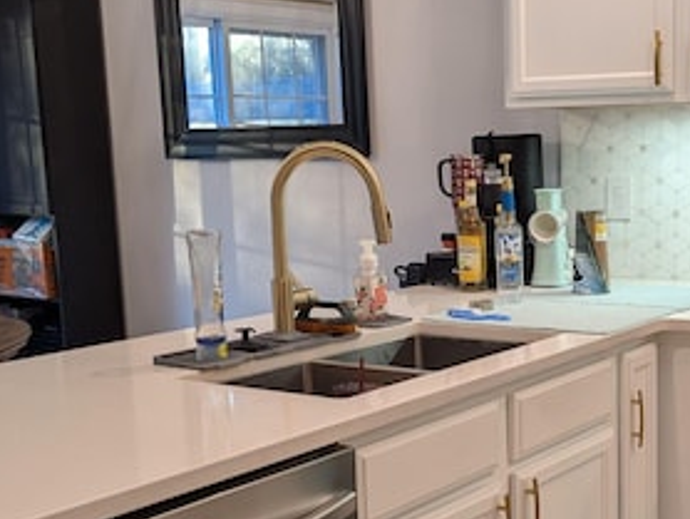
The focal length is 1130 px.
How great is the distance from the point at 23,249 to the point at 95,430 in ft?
10.4

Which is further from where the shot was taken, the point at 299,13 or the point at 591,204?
the point at 299,13

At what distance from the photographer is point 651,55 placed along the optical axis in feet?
9.24

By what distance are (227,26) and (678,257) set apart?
1.87 metres

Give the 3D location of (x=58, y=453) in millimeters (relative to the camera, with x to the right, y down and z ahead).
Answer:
(-378, 261, 1565)

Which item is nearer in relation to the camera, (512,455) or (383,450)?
(383,450)

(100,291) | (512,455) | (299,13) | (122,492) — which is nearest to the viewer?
(122,492)

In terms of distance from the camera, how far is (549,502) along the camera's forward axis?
7.31 ft

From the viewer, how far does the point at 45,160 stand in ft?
14.8

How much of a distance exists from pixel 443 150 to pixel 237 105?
866mm

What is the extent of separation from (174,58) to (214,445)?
9.87 ft

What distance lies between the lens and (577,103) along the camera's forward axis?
298 centimetres

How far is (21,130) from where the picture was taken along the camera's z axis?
461 centimetres

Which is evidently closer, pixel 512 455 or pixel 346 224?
pixel 512 455

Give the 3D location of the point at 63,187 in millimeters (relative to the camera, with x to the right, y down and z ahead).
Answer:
(-1047, -261, 4531)

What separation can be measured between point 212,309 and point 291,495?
621mm

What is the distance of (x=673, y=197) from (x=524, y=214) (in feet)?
1.42

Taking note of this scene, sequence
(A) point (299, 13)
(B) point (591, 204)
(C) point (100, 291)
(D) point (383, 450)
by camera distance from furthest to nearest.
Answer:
1. (C) point (100, 291)
2. (A) point (299, 13)
3. (B) point (591, 204)
4. (D) point (383, 450)

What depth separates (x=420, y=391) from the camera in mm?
1882

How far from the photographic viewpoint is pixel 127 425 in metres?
1.70

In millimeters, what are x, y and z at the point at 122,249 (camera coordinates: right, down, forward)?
(-867, -30, 4696)

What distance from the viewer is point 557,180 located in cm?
336

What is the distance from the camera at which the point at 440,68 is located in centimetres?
365
